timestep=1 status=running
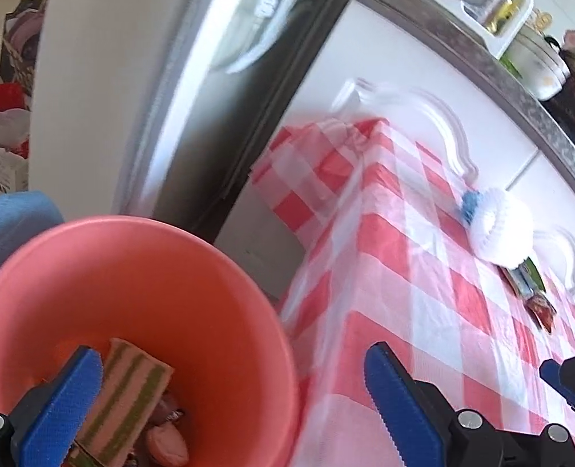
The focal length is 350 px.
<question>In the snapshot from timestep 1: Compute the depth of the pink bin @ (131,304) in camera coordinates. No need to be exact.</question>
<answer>Depth: 30 centimetres.</answer>
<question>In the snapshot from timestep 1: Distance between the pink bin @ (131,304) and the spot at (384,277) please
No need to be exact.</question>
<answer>Around 22 centimetres.</answer>
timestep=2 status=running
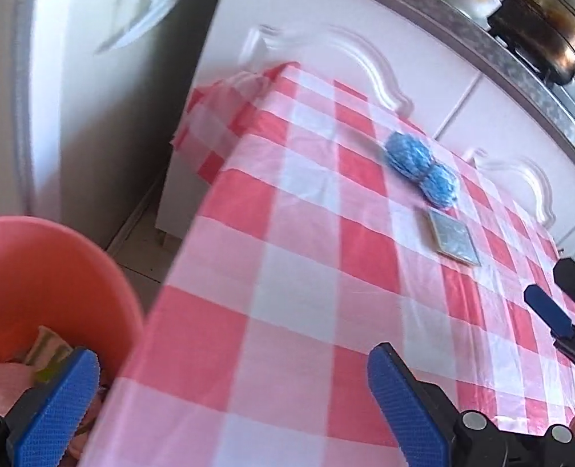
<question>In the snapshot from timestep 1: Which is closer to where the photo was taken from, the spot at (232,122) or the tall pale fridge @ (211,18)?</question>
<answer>The tall pale fridge @ (211,18) is in front.</answer>
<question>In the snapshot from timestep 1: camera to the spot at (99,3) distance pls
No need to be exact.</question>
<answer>The spot at (99,3) sits about 26 centimetres away.</answer>
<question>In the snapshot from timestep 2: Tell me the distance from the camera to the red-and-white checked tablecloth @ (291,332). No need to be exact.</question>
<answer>About 19 centimetres from the camera.</answer>
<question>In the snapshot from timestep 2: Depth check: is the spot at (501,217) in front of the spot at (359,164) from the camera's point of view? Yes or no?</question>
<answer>no</answer>
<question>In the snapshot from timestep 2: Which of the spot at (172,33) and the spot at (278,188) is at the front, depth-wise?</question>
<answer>Pretty sure it's the spot at (278,188).</answer>
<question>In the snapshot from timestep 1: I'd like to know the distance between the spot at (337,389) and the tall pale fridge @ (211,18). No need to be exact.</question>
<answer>It's about 27 centimetres.</answer>
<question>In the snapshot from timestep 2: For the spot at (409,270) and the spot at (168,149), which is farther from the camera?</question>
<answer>The spot at (168,149) is further.</answer>
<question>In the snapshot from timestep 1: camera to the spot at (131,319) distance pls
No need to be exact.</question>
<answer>Depth: 32 centimetres.</answer>
